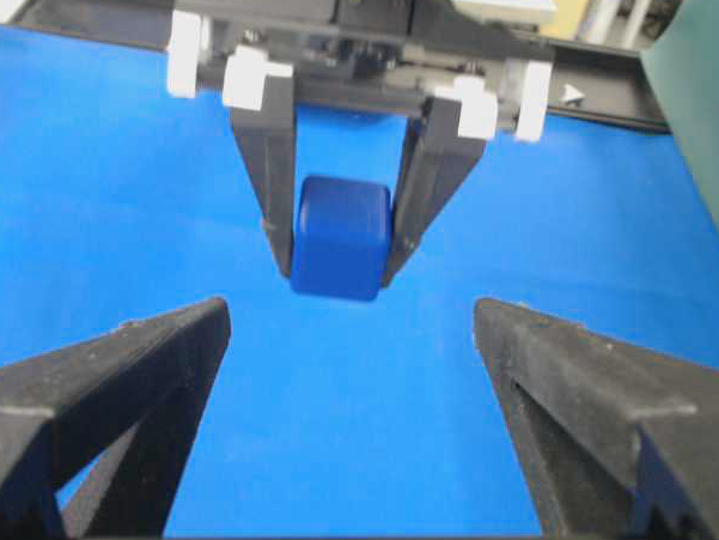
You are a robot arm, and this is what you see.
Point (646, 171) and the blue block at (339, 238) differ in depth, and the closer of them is the blue block at (339, 238).
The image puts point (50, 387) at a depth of 0.089 meters.
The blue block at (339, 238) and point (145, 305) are 0.279 meters apart.
